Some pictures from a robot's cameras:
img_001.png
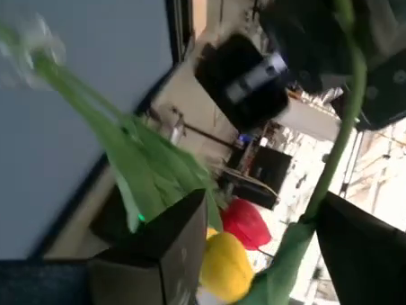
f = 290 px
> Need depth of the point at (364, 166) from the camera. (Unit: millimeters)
3494 millimeters
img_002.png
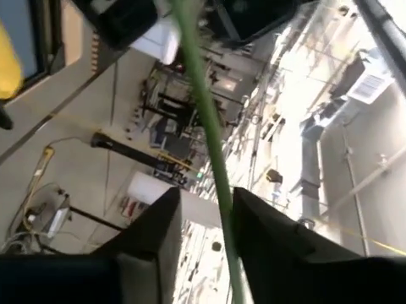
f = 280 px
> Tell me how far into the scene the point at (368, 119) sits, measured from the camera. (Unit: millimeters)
3678 millimeters
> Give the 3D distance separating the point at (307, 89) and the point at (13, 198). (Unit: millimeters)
4417 millimeters
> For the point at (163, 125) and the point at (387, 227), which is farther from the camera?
the point at (163, 125)
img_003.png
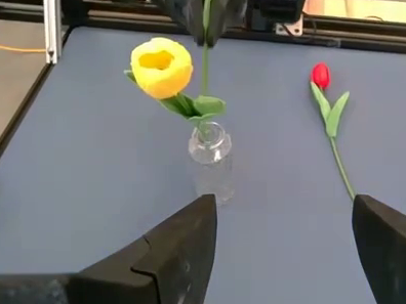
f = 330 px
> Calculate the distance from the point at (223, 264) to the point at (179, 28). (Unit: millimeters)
480 millimeters
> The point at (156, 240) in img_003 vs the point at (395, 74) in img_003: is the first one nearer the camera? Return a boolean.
true
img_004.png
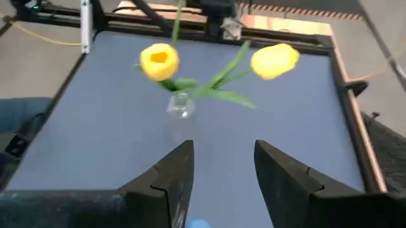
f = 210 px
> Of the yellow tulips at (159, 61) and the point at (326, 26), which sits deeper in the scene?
the point at (326, 26)
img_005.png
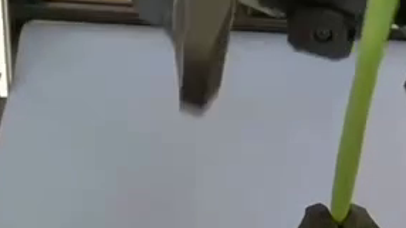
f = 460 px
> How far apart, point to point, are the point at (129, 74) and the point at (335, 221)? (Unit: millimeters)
448 millimeters
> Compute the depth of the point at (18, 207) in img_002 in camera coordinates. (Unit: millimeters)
2544 millimeters
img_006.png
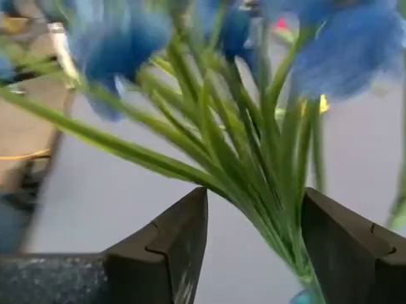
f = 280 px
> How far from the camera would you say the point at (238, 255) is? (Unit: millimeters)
304 millimeters
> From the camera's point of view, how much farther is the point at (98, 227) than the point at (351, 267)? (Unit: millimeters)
317 millimeters
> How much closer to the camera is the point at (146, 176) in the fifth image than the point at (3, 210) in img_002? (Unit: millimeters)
1846 millimeters
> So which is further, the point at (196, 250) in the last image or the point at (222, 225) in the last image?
the point at (222, 225) in the last image
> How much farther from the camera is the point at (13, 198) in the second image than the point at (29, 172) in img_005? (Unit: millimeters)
1961 millimeters
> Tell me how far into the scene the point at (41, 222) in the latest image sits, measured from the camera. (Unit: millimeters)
414 millimeters
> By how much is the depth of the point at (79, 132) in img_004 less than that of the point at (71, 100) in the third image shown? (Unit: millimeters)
134 millimeters
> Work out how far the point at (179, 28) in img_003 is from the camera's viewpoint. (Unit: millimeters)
687 millimeters
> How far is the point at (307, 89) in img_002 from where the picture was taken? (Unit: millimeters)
4683 millimeters
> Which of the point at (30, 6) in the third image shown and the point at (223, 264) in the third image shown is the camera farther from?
the point at (30, 6) in the third image shown
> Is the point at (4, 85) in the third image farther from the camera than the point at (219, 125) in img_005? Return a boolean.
true
